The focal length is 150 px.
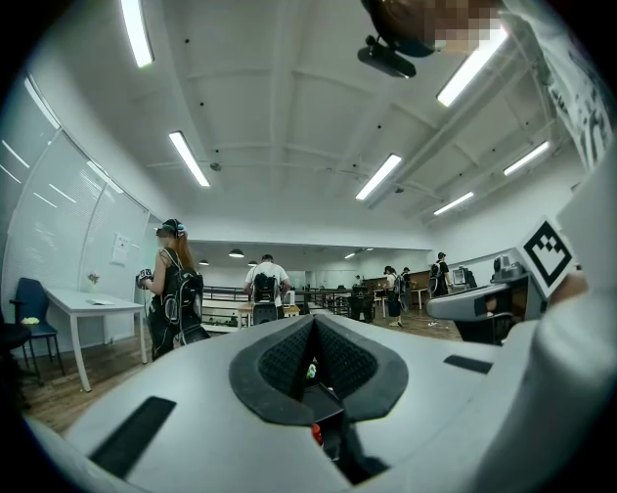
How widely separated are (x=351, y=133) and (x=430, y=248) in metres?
4.835

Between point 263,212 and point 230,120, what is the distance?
215.3 cm

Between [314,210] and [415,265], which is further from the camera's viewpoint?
[415,265]

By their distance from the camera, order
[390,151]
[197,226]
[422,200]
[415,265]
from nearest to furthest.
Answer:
[390,151] < [197,226] < [422,200] < [415,265]

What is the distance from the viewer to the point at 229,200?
137.86 inches

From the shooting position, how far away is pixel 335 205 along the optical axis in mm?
4078

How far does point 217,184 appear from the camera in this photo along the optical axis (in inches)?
126.33

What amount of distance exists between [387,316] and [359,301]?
2.304m

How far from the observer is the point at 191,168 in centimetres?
182.2

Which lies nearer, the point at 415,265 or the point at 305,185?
the point at 305,185

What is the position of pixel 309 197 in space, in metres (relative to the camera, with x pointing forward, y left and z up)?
(3.967, -0.026, 1.369)

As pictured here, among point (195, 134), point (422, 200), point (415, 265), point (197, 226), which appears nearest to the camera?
point (195, 134)

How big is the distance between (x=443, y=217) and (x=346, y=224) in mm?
3761

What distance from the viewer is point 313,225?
3.789 m

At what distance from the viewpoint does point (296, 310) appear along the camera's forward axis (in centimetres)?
225.1

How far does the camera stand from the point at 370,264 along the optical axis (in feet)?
17.516

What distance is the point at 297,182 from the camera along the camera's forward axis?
143.11 inches

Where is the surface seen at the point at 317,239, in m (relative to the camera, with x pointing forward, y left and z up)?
(3.712, -0.223, 0.185)

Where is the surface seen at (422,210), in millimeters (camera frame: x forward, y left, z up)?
(3980, -3673, 1146)

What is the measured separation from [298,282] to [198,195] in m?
4.310

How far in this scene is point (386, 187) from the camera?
11.230ft

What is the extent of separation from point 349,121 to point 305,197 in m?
2.196

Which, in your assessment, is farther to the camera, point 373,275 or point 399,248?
point 373,275
